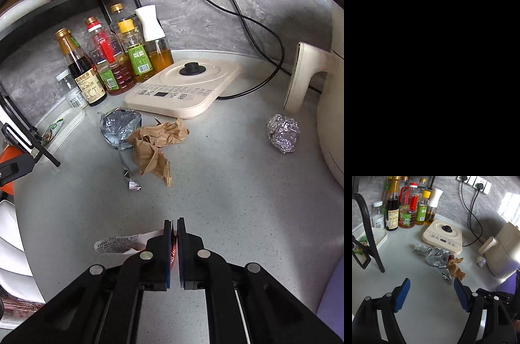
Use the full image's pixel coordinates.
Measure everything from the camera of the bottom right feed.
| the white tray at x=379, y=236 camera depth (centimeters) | 23.2 |
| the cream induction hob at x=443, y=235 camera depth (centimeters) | 33.4 |
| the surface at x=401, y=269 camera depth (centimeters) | 21.3 |
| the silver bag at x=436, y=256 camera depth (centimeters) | 21.9 |
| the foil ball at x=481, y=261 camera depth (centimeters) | 30.9 |
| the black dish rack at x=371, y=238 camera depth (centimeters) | 9.7 |
